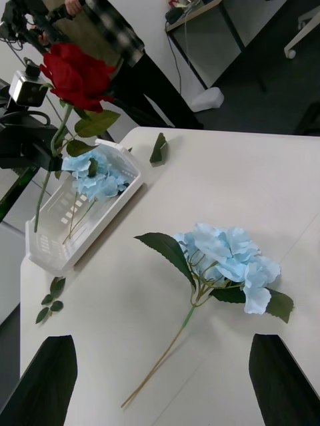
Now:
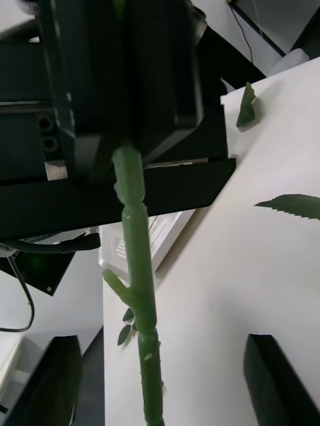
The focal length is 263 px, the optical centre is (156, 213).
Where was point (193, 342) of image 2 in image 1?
[97, 315]
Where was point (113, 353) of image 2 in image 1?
[31, 330]
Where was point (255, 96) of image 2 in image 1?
[165, 141]
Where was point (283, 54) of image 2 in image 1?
[206, 87]
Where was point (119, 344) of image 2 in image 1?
[36, 322]
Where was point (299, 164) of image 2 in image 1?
[178, 204]
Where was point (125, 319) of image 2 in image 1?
[43, 303]
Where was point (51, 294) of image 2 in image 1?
out of view
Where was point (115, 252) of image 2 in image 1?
[41, 248]
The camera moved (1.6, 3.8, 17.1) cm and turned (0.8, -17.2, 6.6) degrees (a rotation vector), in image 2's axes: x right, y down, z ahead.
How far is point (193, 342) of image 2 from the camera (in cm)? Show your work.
Same point in image 1: (97, 315)
Lens distortion: small
Corrected for the turn = (97, 315) rotated by (-0.8, 17.2, -6.6) degrees = (189, 319)
Parallax in y = 319 - 342 = -23 px
Pixels from centre = 319 - 213 = 106 px
Depth = (focal length * move down - pixels from centre * move ahead) / parallax = (263 * 3.8 - 106 * 17.1) / (-23) = (999.4 - 1812.6) / (-23) = -813.2 / (-23) = 35.4 cm
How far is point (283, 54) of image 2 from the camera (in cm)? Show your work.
Same point in image 1: (206, 87)
Lens distortion: too large to triangulate
Depth ~ 213.5 cm
